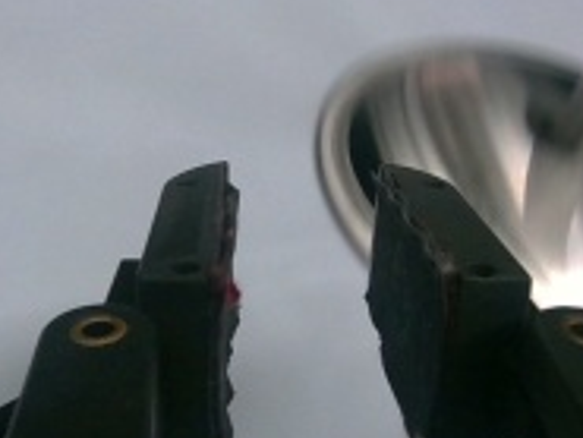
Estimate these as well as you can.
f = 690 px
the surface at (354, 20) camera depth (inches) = 10.4
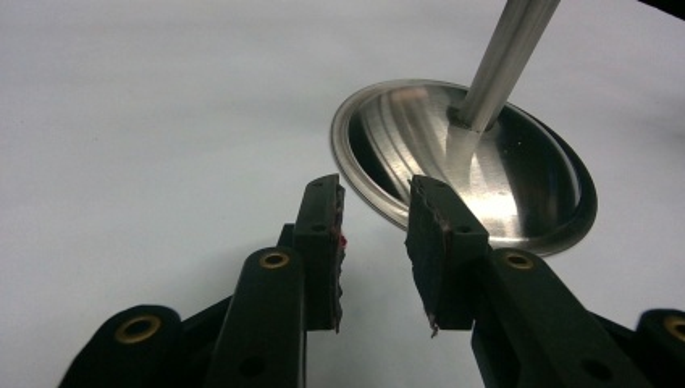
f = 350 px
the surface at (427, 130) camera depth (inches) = 7.9
